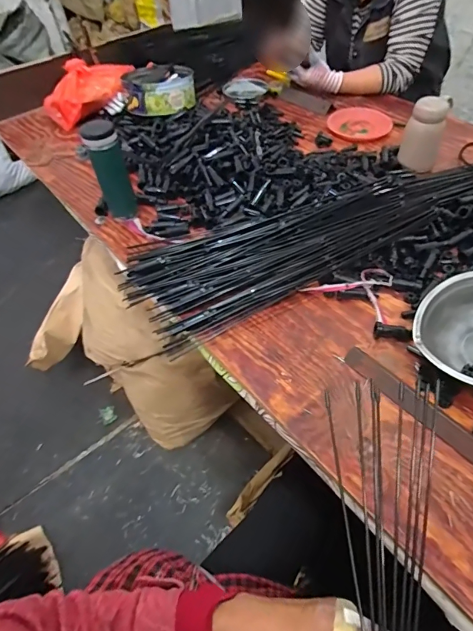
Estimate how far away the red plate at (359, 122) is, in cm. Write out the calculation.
Edge pixels: (326, 124), (393, 124)
Actual span ~ 17.1 cm
Span in the image = 393 - 326 = 67 px
Focal length ~ 400 px
Depth = focal length * actual span / span in the image = 400 * 17.1 / 67 = 102.1 cm
